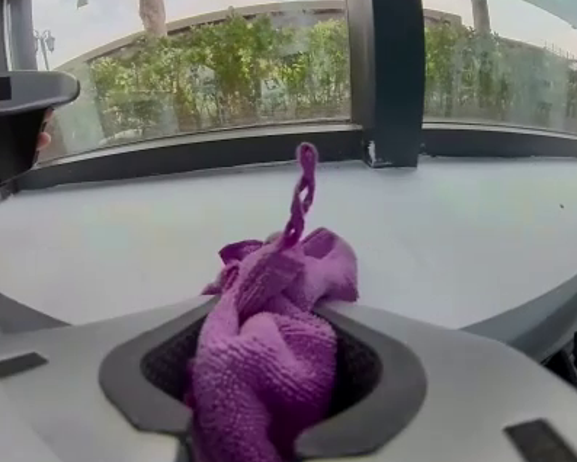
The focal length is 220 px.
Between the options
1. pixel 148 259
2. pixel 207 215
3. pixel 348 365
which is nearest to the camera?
pixel 348 365

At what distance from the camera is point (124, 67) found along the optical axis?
29.4 cm

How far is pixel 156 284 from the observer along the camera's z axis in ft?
0.564

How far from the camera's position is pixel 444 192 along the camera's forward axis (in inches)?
9.76

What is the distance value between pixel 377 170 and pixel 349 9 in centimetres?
27.3

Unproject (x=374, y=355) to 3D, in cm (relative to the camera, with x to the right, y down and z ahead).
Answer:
(2.7, 4.0, 6.6)

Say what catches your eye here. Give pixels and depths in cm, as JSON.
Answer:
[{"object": "cloth", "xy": [265, 352], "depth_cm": 7.1}]

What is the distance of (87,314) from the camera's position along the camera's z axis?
142 mm

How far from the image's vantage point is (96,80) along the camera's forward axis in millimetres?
300

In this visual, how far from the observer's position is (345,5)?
24.4 cm

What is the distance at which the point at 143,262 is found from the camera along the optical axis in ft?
0.626

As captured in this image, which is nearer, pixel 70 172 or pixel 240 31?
pixel 240 31

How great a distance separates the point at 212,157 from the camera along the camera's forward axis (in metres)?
0.333

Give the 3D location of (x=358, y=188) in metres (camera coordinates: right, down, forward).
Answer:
(0.090, -0.053, 0.273)

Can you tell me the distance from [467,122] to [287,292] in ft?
1.664

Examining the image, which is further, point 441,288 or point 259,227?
point 259,227

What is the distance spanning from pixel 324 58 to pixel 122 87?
0.419 meters

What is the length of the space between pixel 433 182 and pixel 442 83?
0.805ft
